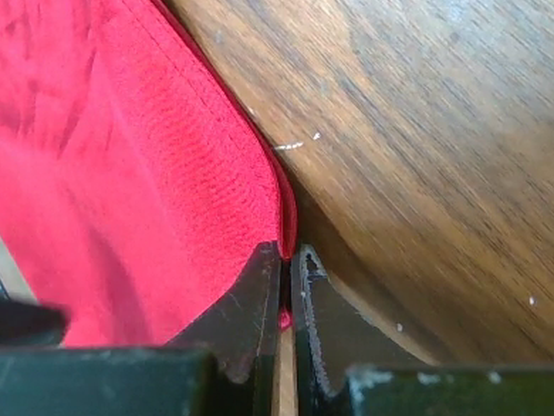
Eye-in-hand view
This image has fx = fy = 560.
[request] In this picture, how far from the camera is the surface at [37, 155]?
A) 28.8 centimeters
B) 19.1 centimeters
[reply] A
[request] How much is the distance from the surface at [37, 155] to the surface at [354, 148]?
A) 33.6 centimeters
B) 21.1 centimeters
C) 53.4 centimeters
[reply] B
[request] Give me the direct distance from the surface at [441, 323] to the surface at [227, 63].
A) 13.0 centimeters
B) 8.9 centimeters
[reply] B
